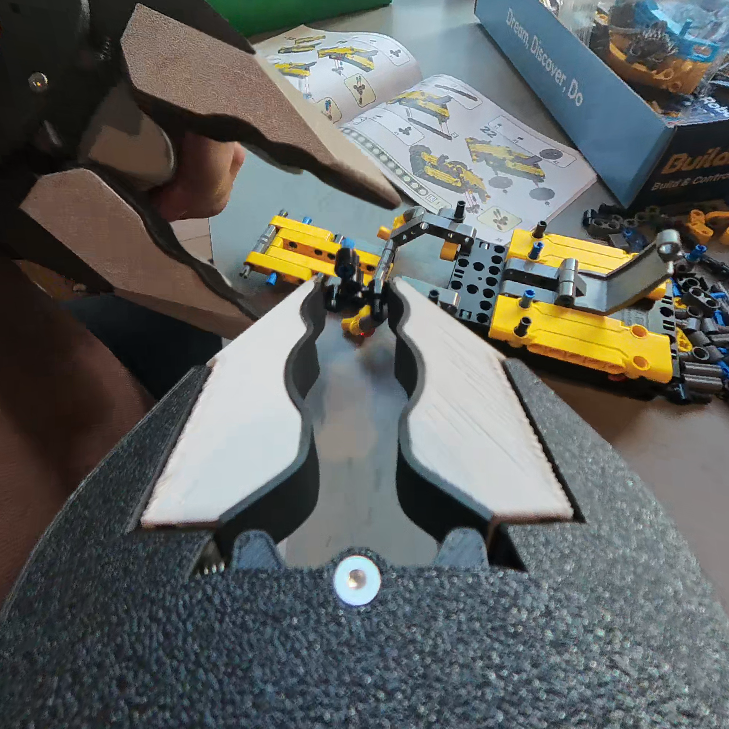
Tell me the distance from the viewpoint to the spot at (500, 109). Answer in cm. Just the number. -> 30.5
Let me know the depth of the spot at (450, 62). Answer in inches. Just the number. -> 14.1
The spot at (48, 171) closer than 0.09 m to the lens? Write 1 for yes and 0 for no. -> 0
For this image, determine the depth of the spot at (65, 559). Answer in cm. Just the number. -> 6.0
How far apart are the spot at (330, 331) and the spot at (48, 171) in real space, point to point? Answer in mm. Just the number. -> 136
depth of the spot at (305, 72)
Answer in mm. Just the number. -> 309
